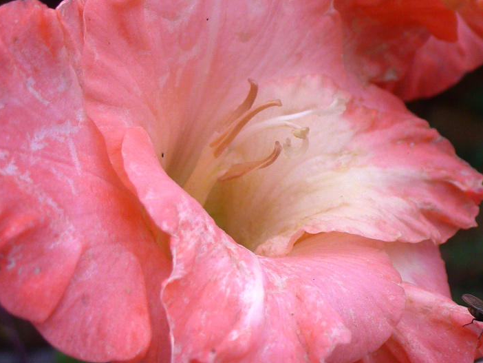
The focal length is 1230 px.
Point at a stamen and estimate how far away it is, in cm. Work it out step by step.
Location: (238, 128)
Edges: (212, 150), (278, 99)
Size in the image = sqrt((278 - 212)^2 + (150 - 99)^2) = 83 px
Physical size: about 1.5 cm
Depth = focal length * physical size / size in the image = 1230 * 1.5 / 83 = 22.2 cm
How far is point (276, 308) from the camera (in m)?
0.19
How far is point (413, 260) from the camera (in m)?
0.23
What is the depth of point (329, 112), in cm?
23.7
